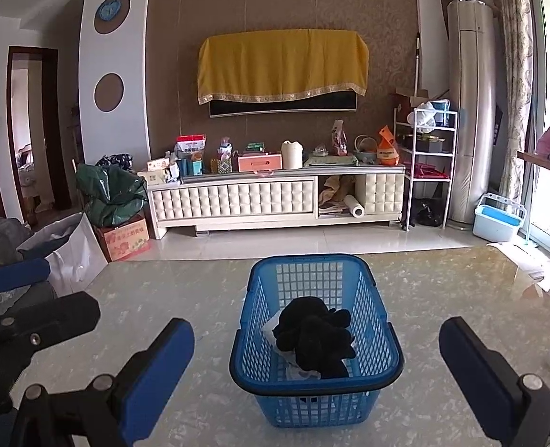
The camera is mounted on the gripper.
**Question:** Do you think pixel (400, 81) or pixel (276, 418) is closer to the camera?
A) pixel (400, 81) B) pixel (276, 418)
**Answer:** B

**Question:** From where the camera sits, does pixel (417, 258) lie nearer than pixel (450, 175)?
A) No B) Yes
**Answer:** B

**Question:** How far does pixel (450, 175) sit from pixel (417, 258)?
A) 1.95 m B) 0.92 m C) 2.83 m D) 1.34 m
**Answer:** D

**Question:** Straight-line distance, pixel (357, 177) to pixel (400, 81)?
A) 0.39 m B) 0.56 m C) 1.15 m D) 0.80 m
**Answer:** D

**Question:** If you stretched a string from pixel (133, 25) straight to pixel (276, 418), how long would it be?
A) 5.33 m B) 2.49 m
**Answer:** B

